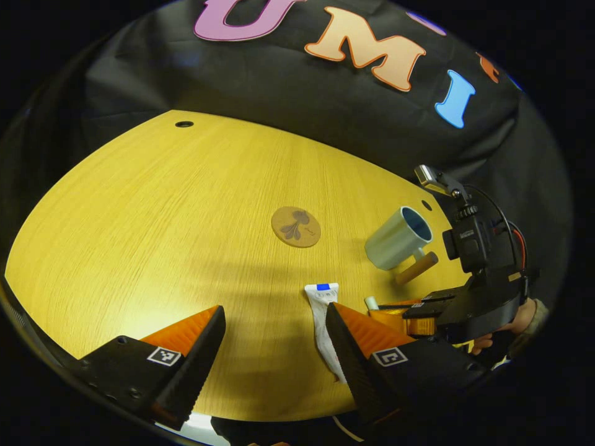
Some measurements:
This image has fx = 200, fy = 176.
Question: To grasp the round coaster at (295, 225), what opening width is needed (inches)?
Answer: 3.3 inches

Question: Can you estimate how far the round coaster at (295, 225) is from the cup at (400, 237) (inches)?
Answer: 6.6 inches

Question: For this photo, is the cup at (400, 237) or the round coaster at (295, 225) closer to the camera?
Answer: the cup

